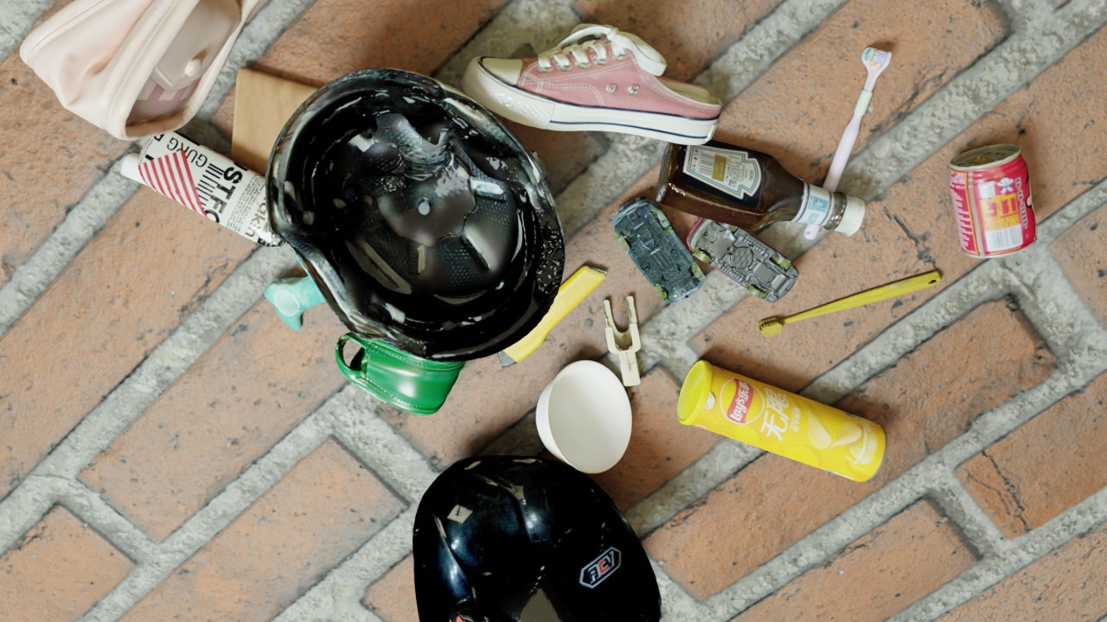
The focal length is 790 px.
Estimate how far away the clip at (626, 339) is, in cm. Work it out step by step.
Edge pixels: (626, 296), (638, 385)
Actual span across the line of sight ≈ 9.4 cm
Span in the image = sqrt((638 - 626)^2 + (385 - 296)^2) = 90 px
Depth = focal length * actual span / span in the image = 790 * 9.4 / 90 = 82.5 cm
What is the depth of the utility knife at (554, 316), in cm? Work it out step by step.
Edge pixels: (598, 268), (502, 366)
Actual span across the line of sight ≈ 14.7 cm
Span in the image = sqrt((598 - 502)^2 + (366 - 268)^2) = 137 px
Depth = focal length * actual span / span in the image = 790 * 14.7 / 137 = 84.8 cm
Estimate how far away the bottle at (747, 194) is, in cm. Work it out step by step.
Edge pixels: (661, 162), (861, 223)
Actual span across the line of sight ≈ 20.1 cm
Span in the image = sqrt((861 - 661)^2 + (223 - 162)^2) = 209 px
Depth = focal length * actual span / span in the image = 790 * 20.1 / 209 = 76.0 cm
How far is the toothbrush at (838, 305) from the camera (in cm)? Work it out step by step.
Edge pixels: (757, 330), (940, 277)
Actual span across the line of sight ≈ 20.0 cm
Span in the image = sqrt((940 - 757)^2 + (330 - 277)^2) = 191 px
Depth = focal length * actual span / span in the image = 790 * 20.0 / 191 = 82.7 cm
